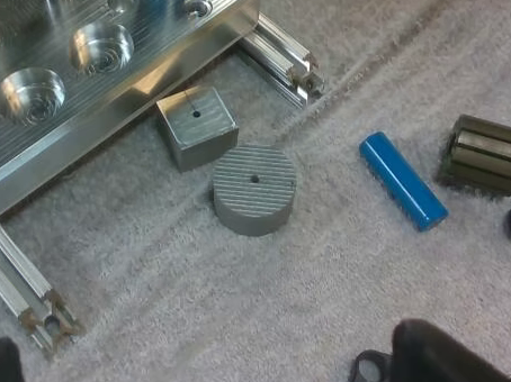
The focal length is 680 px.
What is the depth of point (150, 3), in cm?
43.1
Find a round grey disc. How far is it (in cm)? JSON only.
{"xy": [253, 179], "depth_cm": 40.3}
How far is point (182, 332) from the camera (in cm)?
38.6
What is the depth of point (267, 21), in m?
0.464
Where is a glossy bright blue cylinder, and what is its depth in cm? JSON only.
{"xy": [406, 187], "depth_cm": 40.9}
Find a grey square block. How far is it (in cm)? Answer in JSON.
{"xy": [198, 126], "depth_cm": 41.9}
